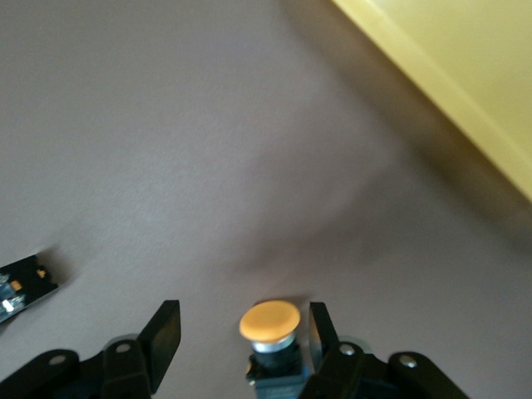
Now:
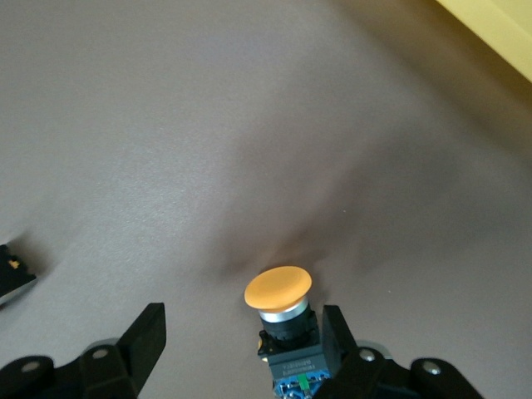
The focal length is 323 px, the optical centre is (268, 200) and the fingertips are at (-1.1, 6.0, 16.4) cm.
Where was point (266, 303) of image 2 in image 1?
[258, 335]
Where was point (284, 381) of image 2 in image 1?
out of view
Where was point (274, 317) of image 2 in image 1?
[264, 347]
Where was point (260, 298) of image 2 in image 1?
[253, 330]
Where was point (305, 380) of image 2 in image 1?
out of view
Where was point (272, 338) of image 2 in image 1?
[260, 364]
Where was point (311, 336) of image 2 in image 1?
[294, 366]
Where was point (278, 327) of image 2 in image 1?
[266, 356]
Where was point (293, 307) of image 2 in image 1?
[281, 340]
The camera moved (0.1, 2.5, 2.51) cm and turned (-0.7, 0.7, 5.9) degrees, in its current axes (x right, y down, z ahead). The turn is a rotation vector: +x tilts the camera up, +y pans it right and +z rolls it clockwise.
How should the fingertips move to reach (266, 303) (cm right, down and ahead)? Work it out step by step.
Match in image 1: (258, 335)
Lens distortion: small
Corrected for the turn = (258, 335) rotated by (0.7, -0.7, -5.9) degrees = (268, 331)
Disparity in y = 331 - 303 = 28 px
Pixels from centre = 331 - 200 = 131 px
Depth = (focal length × move down - pixels from centre × move ahead) / disparity = (323 × 2.5 - 131 × 2.51) / 28 = (807.5 - 328.81) / 28 = 478.69 / 28 = 17.1 cm
Right of the camera = (x - centre x) × depth / focal length = (266 - 268) × 17.1 / 323 = -0.1 cm
Down from the camera = (y - centre y) × depth / focal length = (303 - 200) × 17.1 / 323 = 5.5 cm
Offset = (right, down, depth) - fingertips = (-0.1, 5.5, 17.1) - (-1.1, 6.0, 16.4) = (1.0, -0.5, 0.7) cm
Between the fingers? maybe
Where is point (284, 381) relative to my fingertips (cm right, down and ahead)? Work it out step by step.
Match in image 1: out of view, so can't triangulate
Depth by eye ≈ 18.0 cm
Right of the camera = (x - centre x) × depth / focal length = (284 - 268) × 18.0 / 323 = 0.9 cm
Down from the camera = (y - centre y) × depth / focal length = (381 - 200) × 18.0 / 323 = 10.1 cm
Offset = (right, down, depth) - fingertips = (0.9, 10.1, 18.0) - (-1.1, 6.0, 16.4) = (2.0, 4.1, 1.6) cm
Between the fingers? no
